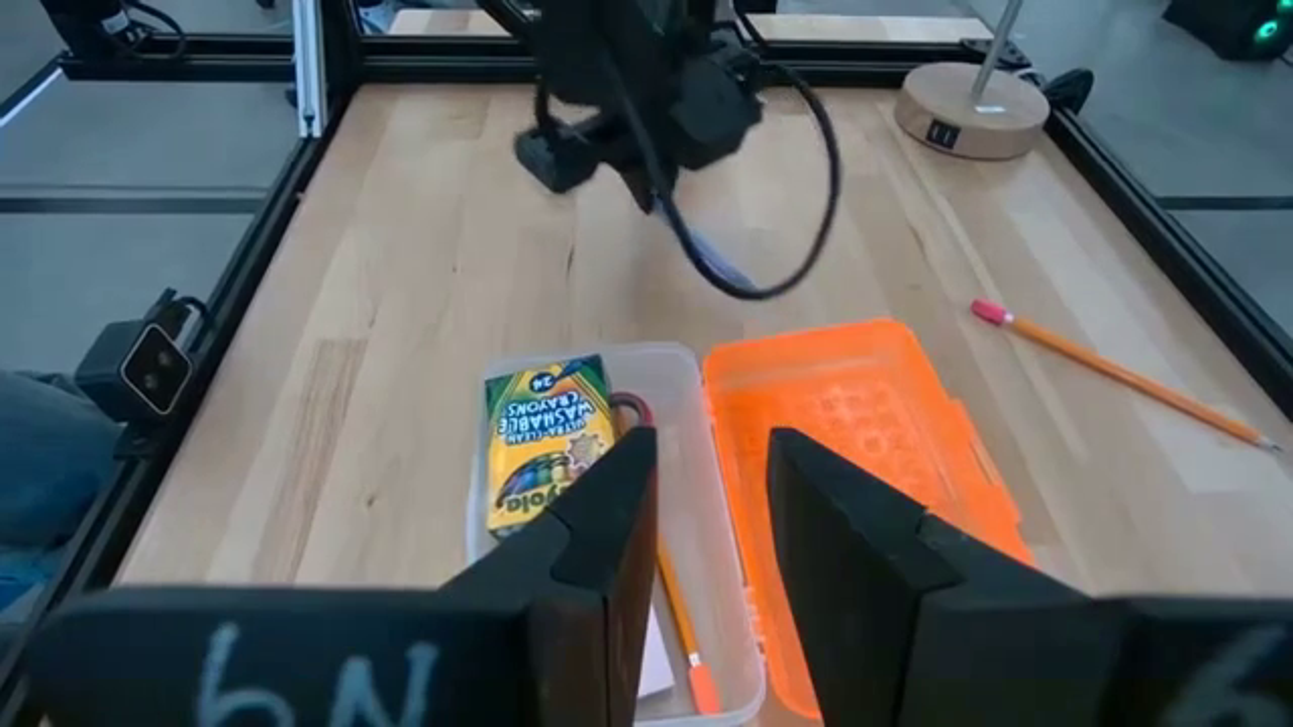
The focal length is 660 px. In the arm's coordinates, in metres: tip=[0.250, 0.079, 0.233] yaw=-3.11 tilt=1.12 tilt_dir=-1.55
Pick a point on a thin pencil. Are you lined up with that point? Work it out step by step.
Thin pencil: at (677, 608)
Spot straight below the gripper: below the picture
Gap right in the picture: about 0.007 m
Gap up in the picture: about 0.077 m
Picture right, in the arm's axes = (cos(yaw), sin(yaw)) = (cos(-3.11), sin(-3.11)) = (-1.000, -0.032)
Picture up, in the arm's axes = (-sin(yaw), cos(yaw)) = (0.032, -1.000)
Move = gap right * picture right + gap up * picture up = 0.007 * (-1.000, -0.032) + 0.077 * (0.032, -1.000) = (-0.005, -0.077) m
Target = tip + move = (0.250, 0.079) + (-0.005, -0.077) = (0.245, 0.002) m
Length of the move = sqrt((-0.005)^2 + (-0.077)^2) = 0.077 m
Lined up (within 0.02 m)? 0.077 >= 0.02, so no
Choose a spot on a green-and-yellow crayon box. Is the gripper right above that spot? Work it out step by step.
Green-and-yellow crayon box: at (548, 445)
Spot straight below the gripper: below the picture
Gap right in the picture: about -0.061 m
Gap up in the picture: about 0.148 m
Picture right, in the arm's axes = (cos(yaw), sin(yaw)) = (cos(-3.11), sin(-3.11)) = (-1.000, -0.032)
Picture up, in the arm's axes = (-sin(yaw), cos(yaw)) = (0.032, -1.000)
Move = gap right * picture right + gap up * picture up = -0.061 * (-1.000, -0.032) + 0.148 * (0.032, -1.000) = (0.066, -0.146) m
Target = tip + move = (0.250, 0.079) + (0.066, -0.146) = (0.316, -0.067) m
Length of the move = sqrt(0.066^2 + (-0.146)^2) = 0.160 m
Lined up (within 0.02 m)? 0.160 >= 0.02, so no
